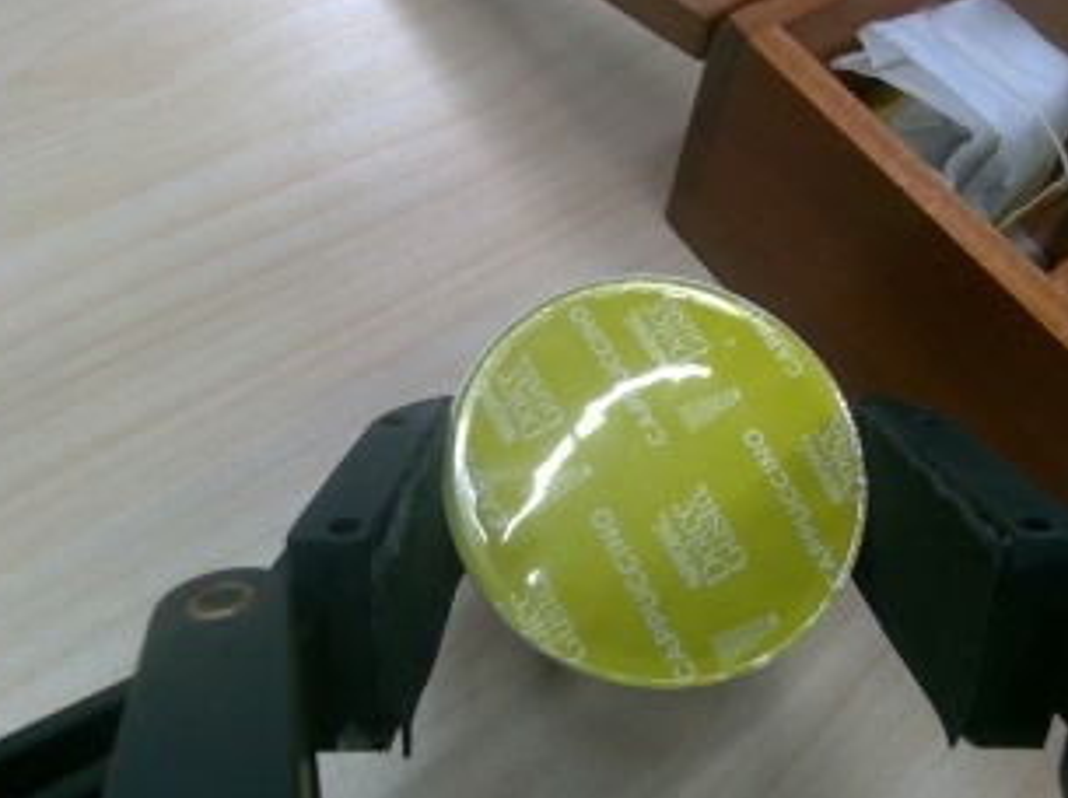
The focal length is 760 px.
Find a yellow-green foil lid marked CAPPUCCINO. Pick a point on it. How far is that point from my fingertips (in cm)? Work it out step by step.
Where the fingertips would meet: pixel (646, 456), depth ≈ 11.4 cm
Yellow-green foil lid marked CAPPUCCINO: pixel (656, 467), depth ≈ 8.5 cm
Ahead = object depth - fingertip depth = 8.5 - 11.4 = -2.9 cm
Right of the fingertips ≈ -0.1 cm
Down from the fingertips ≈ -0.1 cm
Total distance = sqrt(ahead^2 + right^2 + down^2) = sqrt((-2.9)^2 + (-0.1)^2 + (-0.1)^2) = 2.9 cm
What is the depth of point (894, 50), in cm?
12.5
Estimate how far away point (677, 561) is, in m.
0.083
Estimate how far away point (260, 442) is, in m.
0.136
